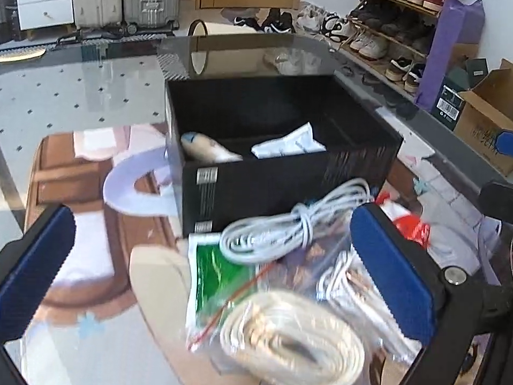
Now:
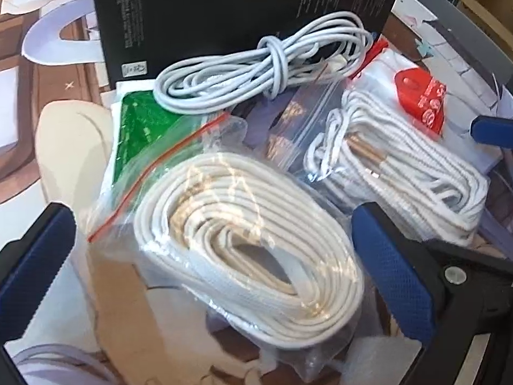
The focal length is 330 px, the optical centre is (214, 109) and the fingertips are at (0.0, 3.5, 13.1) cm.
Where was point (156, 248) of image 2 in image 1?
[235, 351]
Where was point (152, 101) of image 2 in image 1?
[219, 253]
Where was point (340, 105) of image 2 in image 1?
[348, 249]
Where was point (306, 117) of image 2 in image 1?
[323, 256]
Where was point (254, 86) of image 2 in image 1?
[290, 244]
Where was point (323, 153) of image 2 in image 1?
[329, 281]
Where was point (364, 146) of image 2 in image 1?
[358, 278]
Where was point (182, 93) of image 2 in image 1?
[241, 249]
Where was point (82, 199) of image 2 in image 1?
[173, 320]
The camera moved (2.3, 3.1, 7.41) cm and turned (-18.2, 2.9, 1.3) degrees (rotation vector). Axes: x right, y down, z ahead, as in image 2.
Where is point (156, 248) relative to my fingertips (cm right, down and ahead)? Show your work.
In image 1: (235, 351)
Lens distortion: too large to triangulate
Estimated depth ~ 9.9 cm
Right of the camera ~ -1.9 cm
Down from the camera ~ 4.5 cm
Offset = (right, down, depth) - fingertips = (-1.9, 4.5, 9.9) - (0.0, 3.5, 13.1) = (-1.9, 1.0, -3.2) cm
Would closing now pinch that exact spot? maybe
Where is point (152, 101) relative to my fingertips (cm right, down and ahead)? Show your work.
In image 1: (219, 253)
Lens distortion: small
Without the rotation = (219, 253) rotated by (18.2, -2.9, -1.3) degrees = (204, 140)
Parallax in x = 204 - 152 = 52 px
Pixels from centre = 204 - 214 = -10 px
Depth = (focal length * move right - pixels from centre * move ahead) / parallax = (330 * 2.3 - (-10) * 7.41) / 52 = (759 - (-74.1)) / 52 = 833.1 / 52 = 16.0 cm
Right of the camera = (x - centre x) * depth / focal length = (152 - 214) * 16.0 / 330 = -3.0 cm
Down from the camera = (y - centre y) * depth / focal length = (101 - 109) * 16.0 / 330 = -0.4 cm
Offset = (right, down, depth) - fingertips = (-3.0, -0.4, 16.0) - (0.0, 3.5, 13.1) = (-3.0, -3.9, 2.9) cm
Would closing now pinch that exact spot? no
